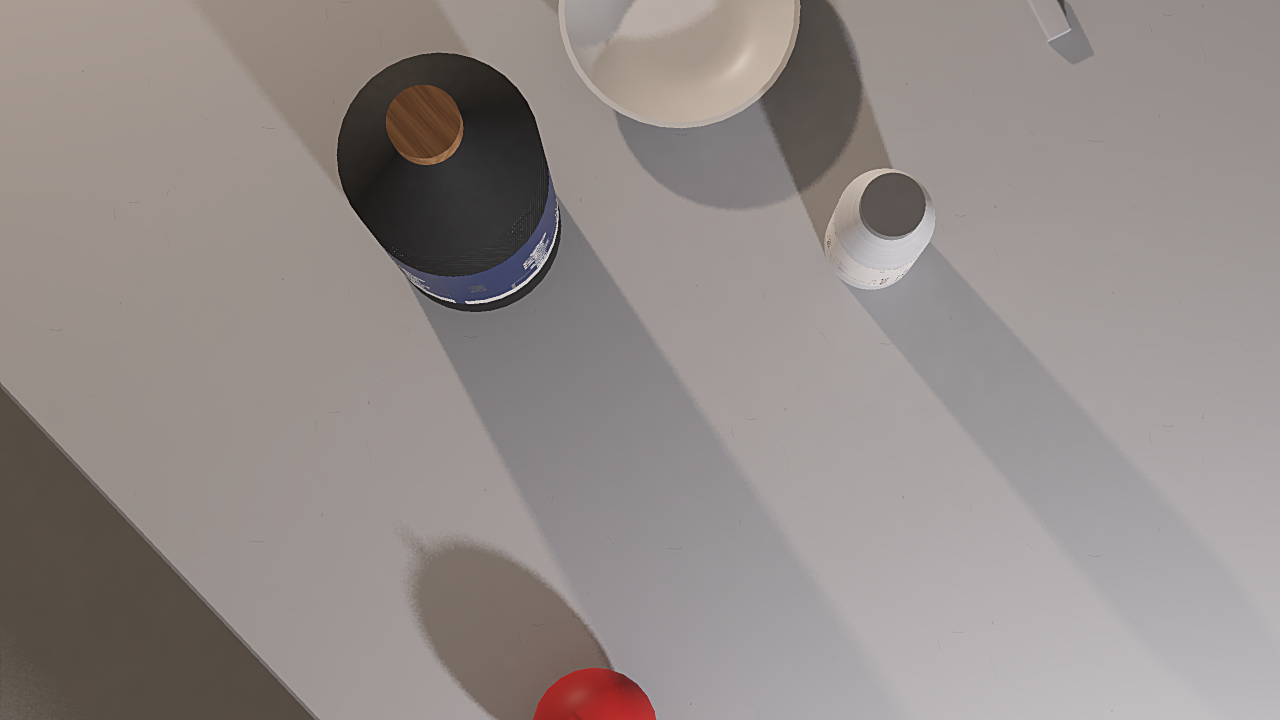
Measure the bottle near (452, 180) to the surface at (703, 492), straight line. Answer: about 0.32 m
Measure the surface at (520, 78) to the surface at (636, 161), straight line. Answer: about 0.07 m
Measure the surface at (1172, 687) to the surface at (350, 177), straight line. Answer: about 0.51 m
Measure the surface at (789, 39) to the surface at (889, 173), straight line. Answer: about 0.15 m
In terms of distance from the camera, does the bottle near (452, 180) exceed the surface at (1172, 687)? Answer: nope
Between the surface at (636, 161) and the surface at (350, 177), which is nearer the lens? Answer: the surface at (350, 177)
How far back from the lens is the surface at (889, 173)? Answer: about 1.26 m
